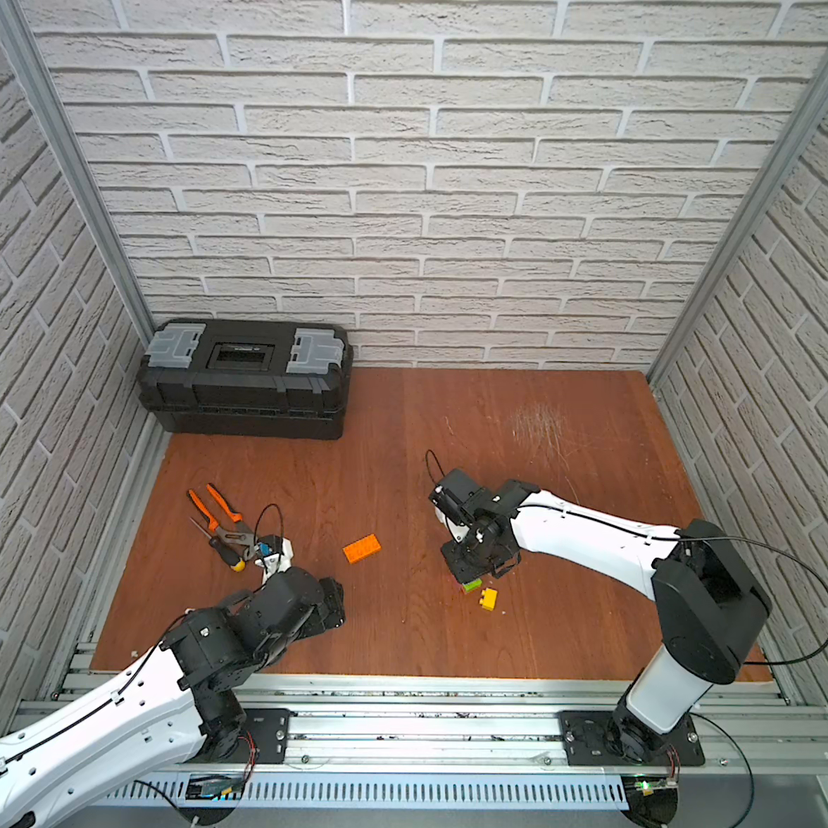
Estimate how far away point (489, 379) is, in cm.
123.4
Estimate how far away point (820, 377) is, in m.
0.790
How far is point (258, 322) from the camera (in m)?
1.155
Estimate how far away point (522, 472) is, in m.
1.060
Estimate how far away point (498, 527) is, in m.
0.633
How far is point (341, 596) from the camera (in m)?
0.765
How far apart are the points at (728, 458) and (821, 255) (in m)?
0.395
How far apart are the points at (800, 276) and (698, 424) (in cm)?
36.8
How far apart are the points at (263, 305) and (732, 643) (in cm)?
99.4
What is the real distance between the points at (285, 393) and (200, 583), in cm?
37.7
